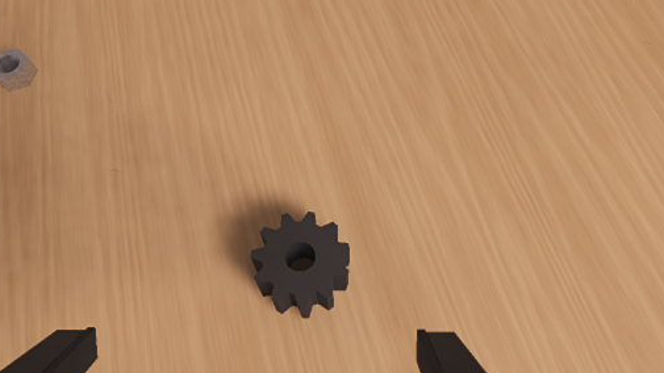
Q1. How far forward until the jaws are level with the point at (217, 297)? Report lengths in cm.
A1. Looking down the gripper's axis, the fingertips are behind the point at (217, 297) by 7.2 centimetres.

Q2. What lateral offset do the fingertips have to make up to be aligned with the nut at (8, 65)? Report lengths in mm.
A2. The sideways correction needed to align the end effector with the nut at (8, 65) is 127 millimetres to the left.

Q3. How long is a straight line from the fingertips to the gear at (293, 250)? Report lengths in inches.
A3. The gap from the gripper tips to the gear at (293, 250) is around 2.8 inches.

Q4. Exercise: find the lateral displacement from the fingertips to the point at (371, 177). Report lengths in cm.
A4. Measured left/right from the fingertips, the point at (371, 177) sits 3.4 centimetres to the right.

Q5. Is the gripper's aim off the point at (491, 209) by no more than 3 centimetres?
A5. no

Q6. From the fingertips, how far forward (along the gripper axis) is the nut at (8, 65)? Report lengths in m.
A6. Looking down the gripper's axis, the fingertips are behind the nut at (8, 65) by 0.136 metres.

